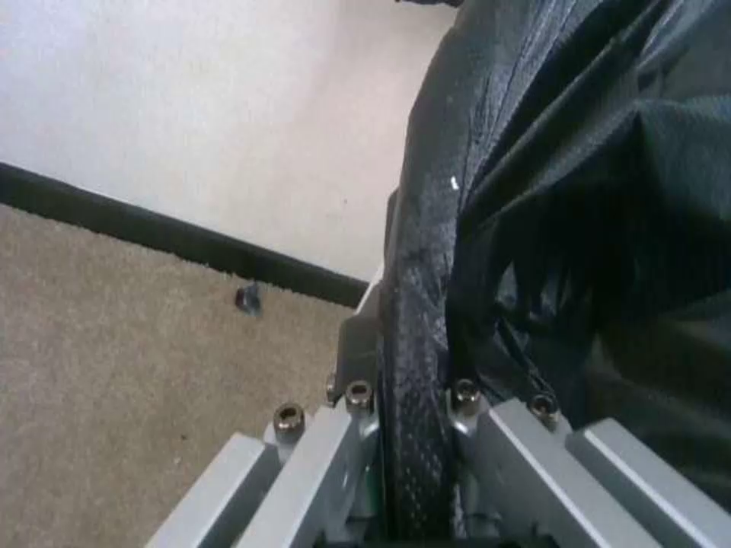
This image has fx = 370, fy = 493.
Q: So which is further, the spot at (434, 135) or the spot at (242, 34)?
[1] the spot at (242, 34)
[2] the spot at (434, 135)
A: [1] the spot at (242, 34)
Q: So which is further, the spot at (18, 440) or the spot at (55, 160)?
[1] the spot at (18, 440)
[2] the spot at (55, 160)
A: [2] the spot at (55, 160)
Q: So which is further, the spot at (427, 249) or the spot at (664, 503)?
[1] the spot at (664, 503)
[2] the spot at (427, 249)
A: [2] the spot at (427, 249)
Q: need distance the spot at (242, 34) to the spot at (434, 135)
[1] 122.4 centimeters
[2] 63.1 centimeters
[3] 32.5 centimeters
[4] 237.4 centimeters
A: [3] 32.5 centimeters
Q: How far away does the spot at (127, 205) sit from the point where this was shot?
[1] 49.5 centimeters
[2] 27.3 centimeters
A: [1] 49.5 centimeters
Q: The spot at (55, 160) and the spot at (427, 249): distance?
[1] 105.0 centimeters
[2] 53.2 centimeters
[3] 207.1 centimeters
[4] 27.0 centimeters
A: [2] 53.2 centimeters
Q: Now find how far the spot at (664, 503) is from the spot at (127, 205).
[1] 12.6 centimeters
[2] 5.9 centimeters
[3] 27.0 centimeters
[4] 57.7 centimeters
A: [4] 57.7 centimeters
